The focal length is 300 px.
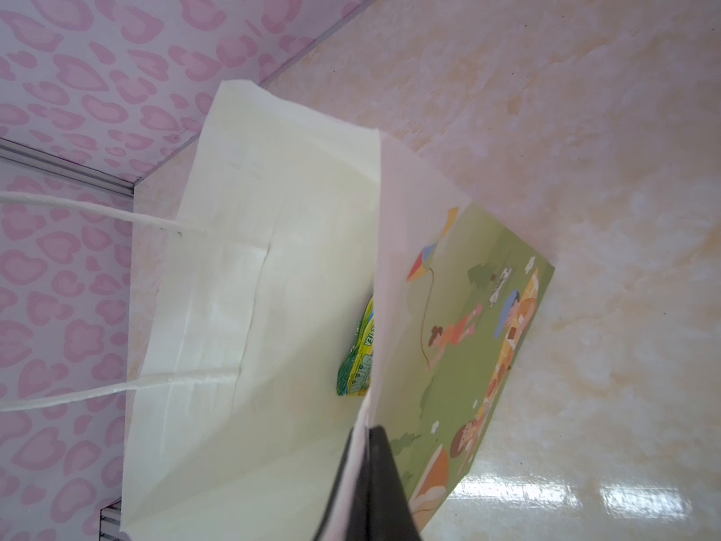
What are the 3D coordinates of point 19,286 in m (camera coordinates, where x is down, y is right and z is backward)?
(0.030, -0.721, -0.647)

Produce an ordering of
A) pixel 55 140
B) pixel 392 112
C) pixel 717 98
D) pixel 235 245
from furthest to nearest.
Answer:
pixel 55 140, pixel 392 112, pixel 717 98, pixel 235 245

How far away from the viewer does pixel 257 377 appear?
231mm

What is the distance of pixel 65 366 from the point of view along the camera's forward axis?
680mm

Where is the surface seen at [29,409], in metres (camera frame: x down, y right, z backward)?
(0.263, -0.672, -0.619)

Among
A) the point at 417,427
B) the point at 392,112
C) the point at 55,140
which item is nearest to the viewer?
the point at 417,427

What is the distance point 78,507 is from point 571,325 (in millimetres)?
979

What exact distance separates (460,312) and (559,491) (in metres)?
0.237

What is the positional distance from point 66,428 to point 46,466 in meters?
0.067

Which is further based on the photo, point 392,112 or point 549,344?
point 392,112

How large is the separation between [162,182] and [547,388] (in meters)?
0.842

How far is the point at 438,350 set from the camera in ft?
0.462

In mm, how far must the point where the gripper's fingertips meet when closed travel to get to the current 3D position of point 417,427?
63

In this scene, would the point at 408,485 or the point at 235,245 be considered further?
the point at 235,245

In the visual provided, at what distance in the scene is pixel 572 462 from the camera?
0.859ft

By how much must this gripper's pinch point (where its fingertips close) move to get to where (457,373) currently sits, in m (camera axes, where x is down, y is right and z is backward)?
(0.005, 0.056, -0.079)

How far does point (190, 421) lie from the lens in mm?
201

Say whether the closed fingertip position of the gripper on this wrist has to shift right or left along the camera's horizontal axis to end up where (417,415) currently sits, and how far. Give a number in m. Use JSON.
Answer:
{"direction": "right", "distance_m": 0.027}

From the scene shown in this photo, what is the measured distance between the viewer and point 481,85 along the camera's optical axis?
1.135ft

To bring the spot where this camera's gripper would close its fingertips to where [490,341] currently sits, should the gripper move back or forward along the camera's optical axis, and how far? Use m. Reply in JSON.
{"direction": "forward", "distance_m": 0.111}

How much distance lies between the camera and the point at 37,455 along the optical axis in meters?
0.618

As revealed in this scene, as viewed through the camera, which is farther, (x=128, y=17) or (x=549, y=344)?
(x=128, y=17)

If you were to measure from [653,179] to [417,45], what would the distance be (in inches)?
12.04

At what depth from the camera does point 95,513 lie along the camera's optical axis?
669mm

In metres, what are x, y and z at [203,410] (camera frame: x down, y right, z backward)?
(0.088, -0.106, -0.205)

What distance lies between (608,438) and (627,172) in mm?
217

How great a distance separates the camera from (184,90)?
59.1cm
